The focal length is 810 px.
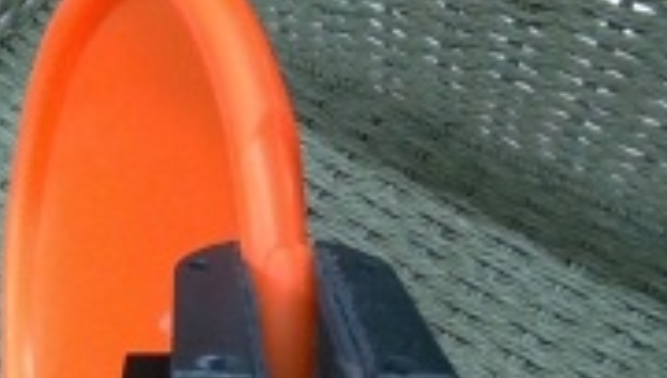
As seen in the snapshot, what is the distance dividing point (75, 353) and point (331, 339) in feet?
0.459

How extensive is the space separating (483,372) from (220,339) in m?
0.243

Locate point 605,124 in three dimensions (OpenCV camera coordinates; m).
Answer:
(0.090, -0.021, 0.296)

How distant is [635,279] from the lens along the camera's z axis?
0.320 m

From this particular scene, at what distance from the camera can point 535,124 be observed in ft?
1.043

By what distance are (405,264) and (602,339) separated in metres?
0.075

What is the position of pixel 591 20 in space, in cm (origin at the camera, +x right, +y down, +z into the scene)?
(7.5, -5.0, 26.3)

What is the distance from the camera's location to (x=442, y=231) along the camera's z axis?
0.335 metres

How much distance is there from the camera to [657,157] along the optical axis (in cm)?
29.5

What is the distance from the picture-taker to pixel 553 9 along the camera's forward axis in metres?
0.268

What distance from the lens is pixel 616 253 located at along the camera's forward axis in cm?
32.5

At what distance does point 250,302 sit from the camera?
0.288 feet

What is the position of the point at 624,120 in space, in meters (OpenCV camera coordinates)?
(0.094, -0.022, 0.290)

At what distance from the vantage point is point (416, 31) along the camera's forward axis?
313 mm

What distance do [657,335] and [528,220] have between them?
62mm

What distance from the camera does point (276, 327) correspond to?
91 millimetres
